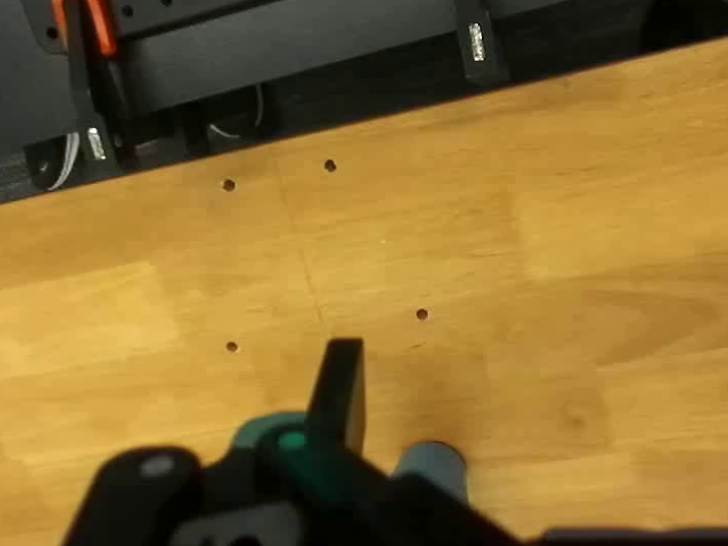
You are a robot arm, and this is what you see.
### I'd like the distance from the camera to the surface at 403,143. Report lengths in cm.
around 53.4cm

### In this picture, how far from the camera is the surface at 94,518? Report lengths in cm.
around 9.8cm

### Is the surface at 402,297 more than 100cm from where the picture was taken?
no

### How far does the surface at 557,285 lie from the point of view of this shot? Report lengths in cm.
around 54.1cm

